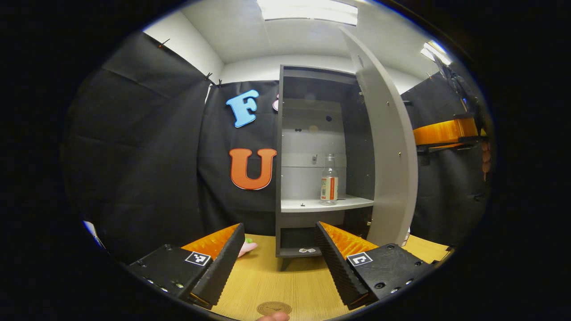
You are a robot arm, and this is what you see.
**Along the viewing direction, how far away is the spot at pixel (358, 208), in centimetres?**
52.3 centimetres

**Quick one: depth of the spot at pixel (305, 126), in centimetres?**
69.8 centimetres

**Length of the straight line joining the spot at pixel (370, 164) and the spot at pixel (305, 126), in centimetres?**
38.2 centimetres

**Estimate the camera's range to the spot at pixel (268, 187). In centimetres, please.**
82.6 centimetres

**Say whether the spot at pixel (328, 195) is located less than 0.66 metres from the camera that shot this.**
yep

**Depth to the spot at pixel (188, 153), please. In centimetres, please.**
73.5 centimetres

